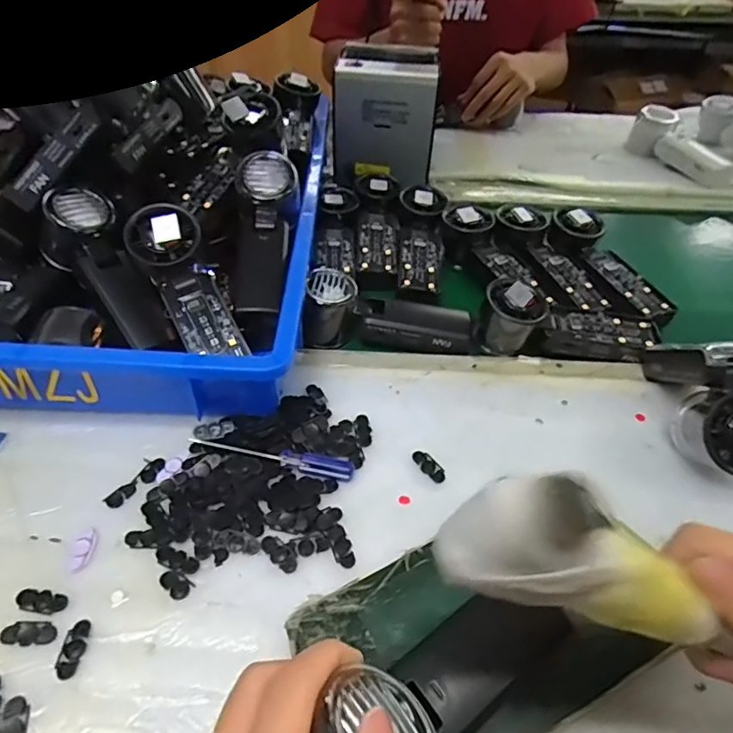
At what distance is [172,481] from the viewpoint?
1.211 ft

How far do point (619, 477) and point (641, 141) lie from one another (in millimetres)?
631

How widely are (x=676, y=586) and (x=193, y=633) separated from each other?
0.248 metres

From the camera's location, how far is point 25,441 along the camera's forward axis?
15.62 inches

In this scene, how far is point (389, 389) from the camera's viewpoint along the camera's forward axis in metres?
0.443

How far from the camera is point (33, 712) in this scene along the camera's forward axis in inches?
10.64

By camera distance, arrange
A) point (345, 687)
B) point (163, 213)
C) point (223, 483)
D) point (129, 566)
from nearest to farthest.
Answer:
point (345, 687) → point (129, 566) → point (223, 483) → point (163, 213)

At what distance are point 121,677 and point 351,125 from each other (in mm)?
610

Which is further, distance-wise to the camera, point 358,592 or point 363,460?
point 363,460

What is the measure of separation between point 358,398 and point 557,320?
20.2 centimetres

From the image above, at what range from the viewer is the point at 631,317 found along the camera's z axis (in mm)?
497

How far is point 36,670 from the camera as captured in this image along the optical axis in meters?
0.284

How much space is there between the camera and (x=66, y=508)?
1.173 feet

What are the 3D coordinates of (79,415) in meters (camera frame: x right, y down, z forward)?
(-0.225, 0.038, 0.414)

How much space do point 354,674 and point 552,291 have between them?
1.372 ft

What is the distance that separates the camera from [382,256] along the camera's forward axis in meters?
0.567

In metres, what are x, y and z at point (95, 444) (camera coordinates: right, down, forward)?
(-0.203, 0.058, 0.395)

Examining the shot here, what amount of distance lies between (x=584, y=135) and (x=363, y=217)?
1.677 ft

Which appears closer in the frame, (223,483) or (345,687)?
(345,687)

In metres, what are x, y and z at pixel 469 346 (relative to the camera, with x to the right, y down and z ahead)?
(0.095, -0.019, 0.491)

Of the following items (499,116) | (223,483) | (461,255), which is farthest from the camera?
(499,116)

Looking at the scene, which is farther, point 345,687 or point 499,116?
point 499,116

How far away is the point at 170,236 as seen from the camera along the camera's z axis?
16.59 inches
